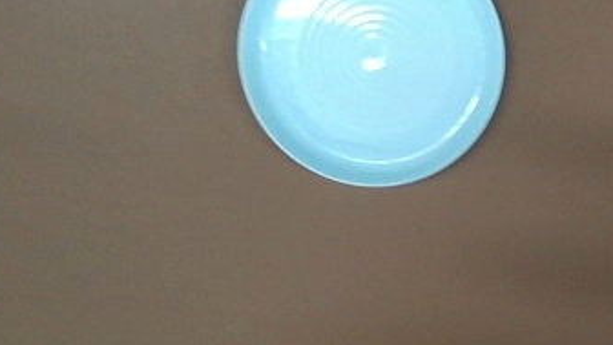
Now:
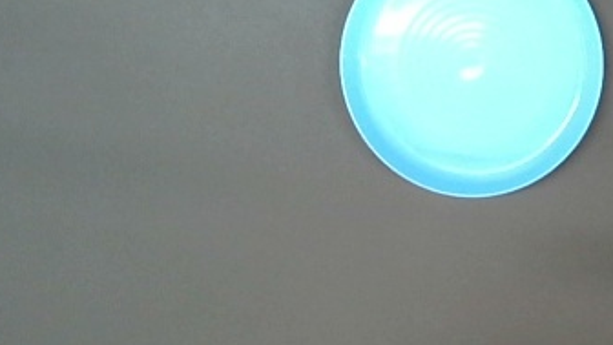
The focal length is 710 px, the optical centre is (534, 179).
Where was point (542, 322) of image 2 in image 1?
[433, 311]
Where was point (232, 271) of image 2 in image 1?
[111, 252]
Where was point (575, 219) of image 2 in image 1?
[469, 212]
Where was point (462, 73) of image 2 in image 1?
[364, 64]
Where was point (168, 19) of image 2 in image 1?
out of view
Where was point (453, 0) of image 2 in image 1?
out of view
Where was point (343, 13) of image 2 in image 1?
out of view
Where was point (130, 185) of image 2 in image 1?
out of view
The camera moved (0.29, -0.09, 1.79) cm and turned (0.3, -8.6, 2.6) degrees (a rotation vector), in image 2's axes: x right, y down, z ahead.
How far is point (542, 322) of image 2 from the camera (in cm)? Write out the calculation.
Same point in image 1: (433, 311)
Lens distortion: small
Corrected for the turn = (433, 311) rotated by (-0.3, 8.6, -2.6) degrees = (546, 316)
Disparity in y = 316 − 322 = -6 px, too small to triangulate
Depth by eye ≈ 54.1 cm
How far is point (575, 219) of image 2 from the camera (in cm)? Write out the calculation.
Same point in image 1: (469, 212)
Lens distortion: small
Corrected for the turn = (469, 212) rotated by (-0.3, 8.6, -2.6) degrees = (577, 216)
Disparity in y = 216 − 219 = -3 px, too small to triangulate
Depth by eye ≈ 52.8 cm
